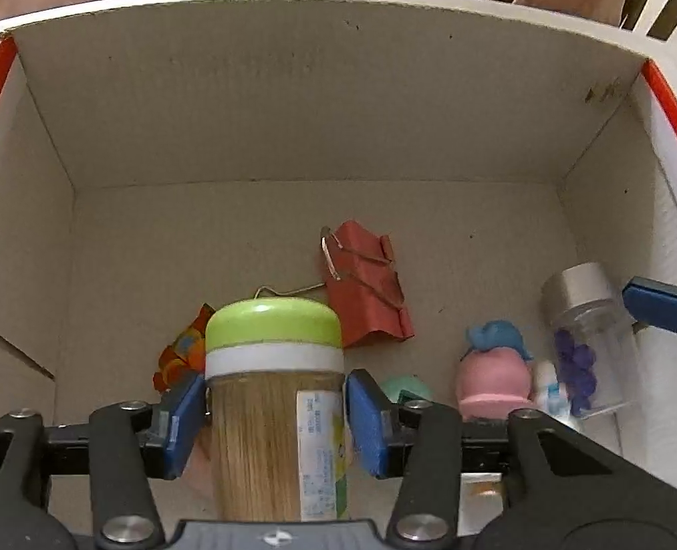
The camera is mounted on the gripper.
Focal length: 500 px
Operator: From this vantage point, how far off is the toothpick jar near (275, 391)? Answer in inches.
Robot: 5.0 inches
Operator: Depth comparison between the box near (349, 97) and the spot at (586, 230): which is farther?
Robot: The spot at (586, 230)
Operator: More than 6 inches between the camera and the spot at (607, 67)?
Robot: Yes
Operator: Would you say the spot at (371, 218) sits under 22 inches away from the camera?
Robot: Yes
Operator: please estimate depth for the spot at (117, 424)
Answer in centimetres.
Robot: 9.3 centimetres
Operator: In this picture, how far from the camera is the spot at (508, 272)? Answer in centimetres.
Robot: 24.7 centimetres
